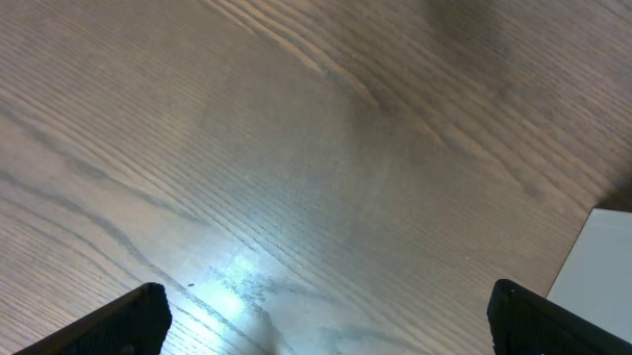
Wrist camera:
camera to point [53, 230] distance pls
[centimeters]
32.5 cm.
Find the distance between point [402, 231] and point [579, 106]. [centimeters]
Roughly 20.9 cm in a straight line.
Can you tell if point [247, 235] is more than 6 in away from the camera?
Yes.
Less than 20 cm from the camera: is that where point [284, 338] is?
No.
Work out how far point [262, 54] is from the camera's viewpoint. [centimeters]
Somewhere near 32.6 cm.
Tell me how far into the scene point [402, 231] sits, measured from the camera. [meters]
Maybe 0.323 m.
